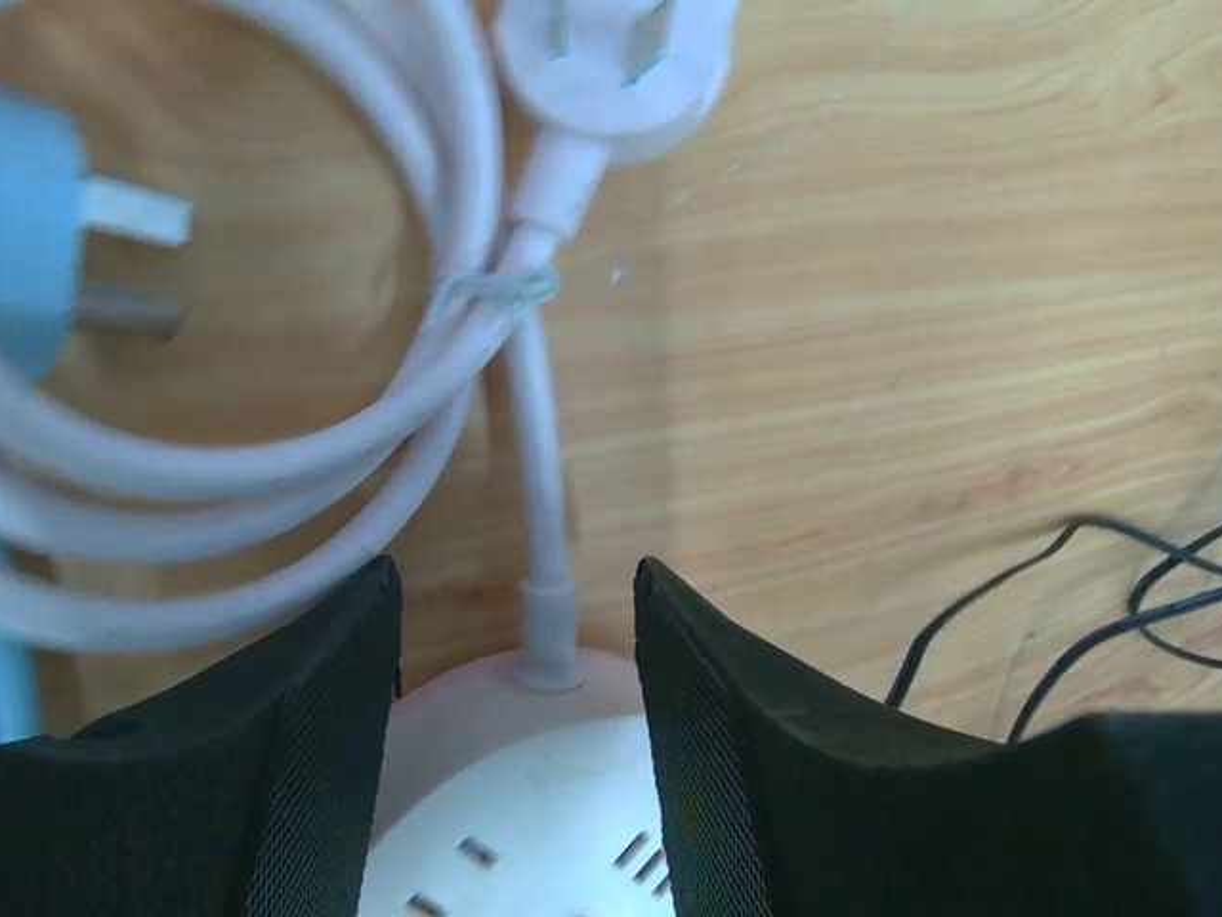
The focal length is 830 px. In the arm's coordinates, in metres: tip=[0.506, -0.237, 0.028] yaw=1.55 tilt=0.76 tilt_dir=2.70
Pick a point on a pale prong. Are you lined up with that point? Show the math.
Pale prong: at (648, 52)
Spot straight below the gripper: (488, 551)
Gap right in the picture ≈ 0.019 m
Gap up in the picture ≈ 0.087 m
Picture right, in the arm's axes = (cos(yaw), sin(yaw)) = (cos(1.55), sin(1.55)) = (0.021, 1.000)
Picture up, in the arm's axes = (-sin(yaw), cos(yaw)) = (-1.000, 0.021)
Move = gap right * picture right + gap up * picture up = 0.019 * (0.021, 1.000) + 0.087 * (-1.000, 0.021) = (-0.087, 0.021) m
Goal = tip + move = (0.506, -0.237) + (-0.087, 0.021) = (0.419, -0.216) m
Distance to move = sqrt((-0.087)^2 + 0.021^2) = 0.089 m
Lined up (within 0.02 m)? 0.089 >= 0.02, so no
